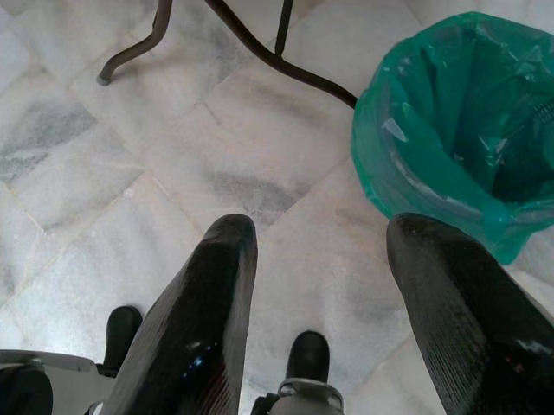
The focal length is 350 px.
Does point (x=450, y=203) sit beyond the 62 centimetres mark from the camera? Reply YES or NO. -> NO
Give the depth of point (x=479, y=144) relative to the camera. Answer in cm. -> about 56.8 centimetres
For the log: distance between the green-lined waste bin seen at (x=459, y=113) and point (x=479, y=144) in cm? -> about 10.2 centimetres
I'd like to know which is nearer the camera: the green-lined waste bin seen at (x=459, y=113) or point (x=7, y=105). -> the green-lined waste bin seen at (x=459, y=113)
Tell me the distance between the camera and point (x=312, y=35). Answer in cm. -> about 79.6 centimetres
